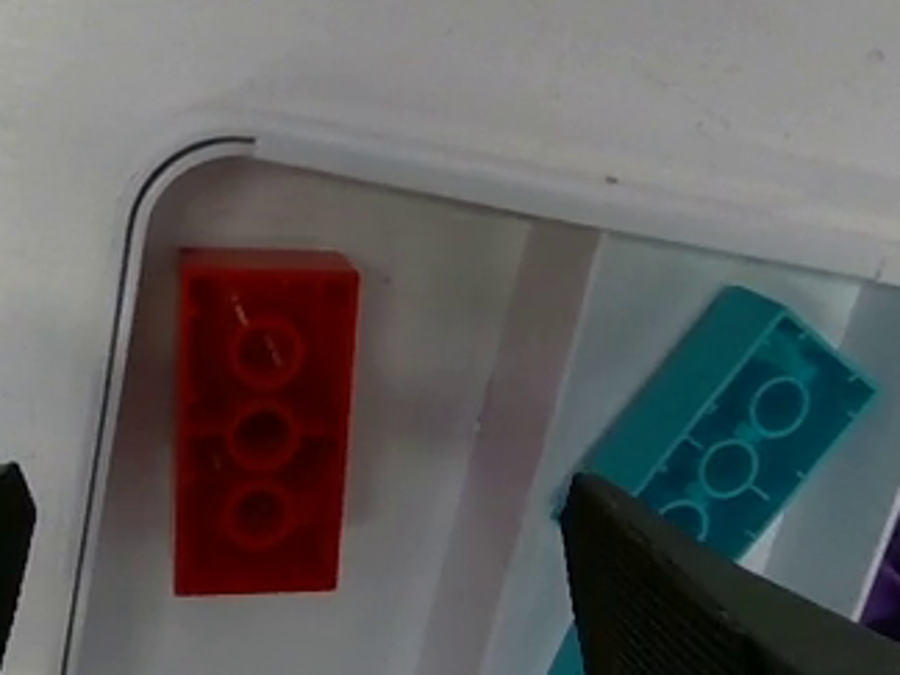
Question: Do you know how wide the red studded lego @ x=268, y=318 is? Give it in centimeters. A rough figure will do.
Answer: Looks like 3 centimeters.

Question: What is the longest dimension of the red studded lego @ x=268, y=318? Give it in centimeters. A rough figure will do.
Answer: Looks like 6 centimeters.

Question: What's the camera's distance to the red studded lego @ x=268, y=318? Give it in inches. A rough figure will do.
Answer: 7 inches.

